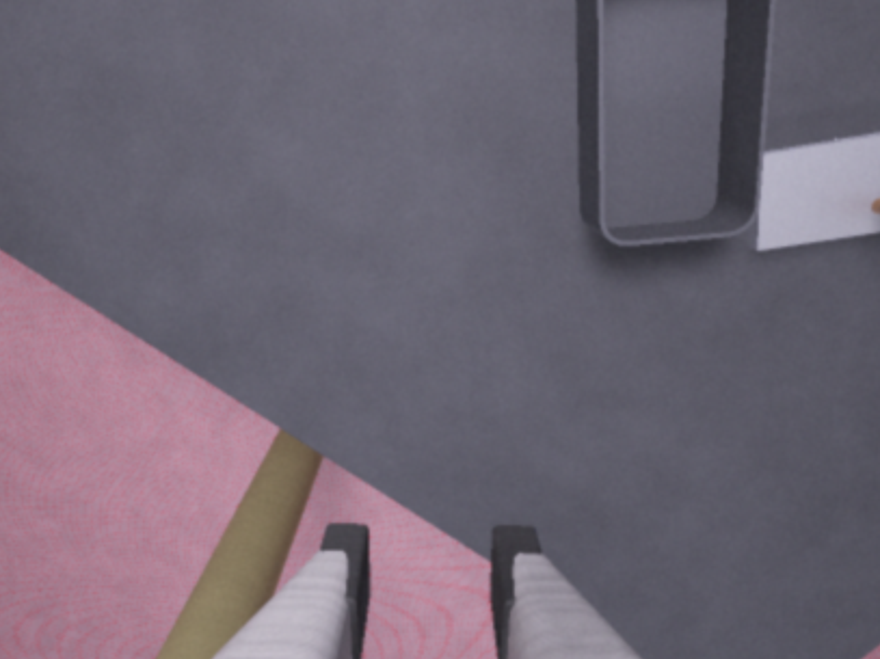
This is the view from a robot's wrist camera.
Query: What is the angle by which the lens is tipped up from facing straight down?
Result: approx. 19 degrees
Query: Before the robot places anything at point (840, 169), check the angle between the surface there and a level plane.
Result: approx. 0 degrees
